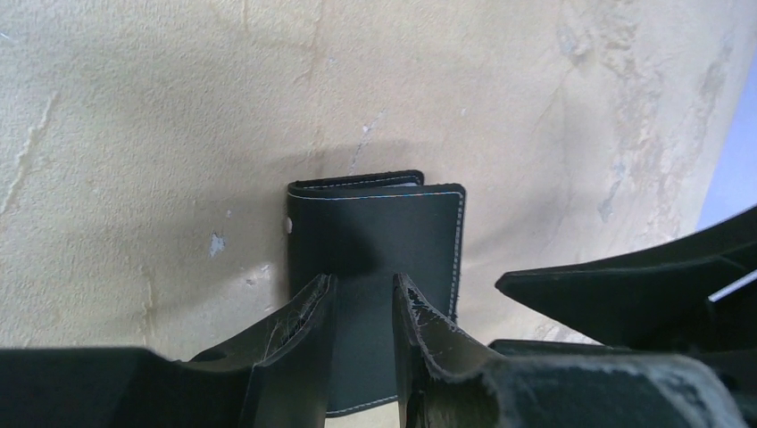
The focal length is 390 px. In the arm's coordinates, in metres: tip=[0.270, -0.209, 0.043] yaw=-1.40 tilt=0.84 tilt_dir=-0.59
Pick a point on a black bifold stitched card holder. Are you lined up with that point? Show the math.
Black bifold stitched card holder: at (374, 223)
Spot straight below the gripper: (347, 272)
Offset right in the image ≈ 0.011 m
Offset up in the image ≈ 0.019 m
Image right, in the arm's axes = (cos(yaw), sin(yaw)) = (cos(-1.40), sin(-1.40)) = (0.170, -0.985)
Image up, in the arm's axes = (-sin(yaw), cos(yaw)) = (0.985, 0.170)
Move = offset right · image right + offset up · image up = 0.011 · (0.170, -0.985) + 0.019 · (0.985, 0.170) = (0.021, -0.008) m
Goal = tip + move = (0.270, -0.209) + (0.021, -0.008) = (0.291, -0.217) m
Distance to move = √(0.021² + (-0.008)²) = 0.022 m
Lined up (within 0.02 m)? 0.022 ≥ 0.02, so no
